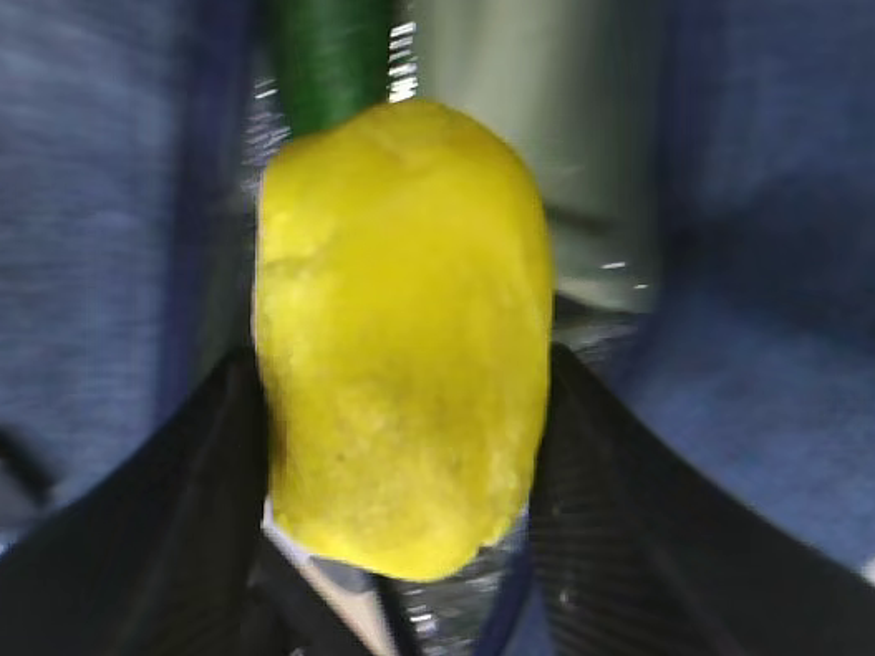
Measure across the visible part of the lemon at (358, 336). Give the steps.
Real size: about 3.7 cm
Edges: (254, 332), (549, 346)
Apparent size = sqrt((549 - 254)^2 + (346 - 332)^2) = 295 px
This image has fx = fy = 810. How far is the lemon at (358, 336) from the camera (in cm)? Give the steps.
Depth = focal length * real size / apparent size = 810 * 3.7 / 295 = 10.2 cm
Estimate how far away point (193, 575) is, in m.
0.076
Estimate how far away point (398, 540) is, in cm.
9.9
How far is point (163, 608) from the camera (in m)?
0.066
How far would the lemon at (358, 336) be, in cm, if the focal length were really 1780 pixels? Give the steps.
Depth = focal length * real size / apparent size = 1780 * 3.7 / 295 = 22.3 cm
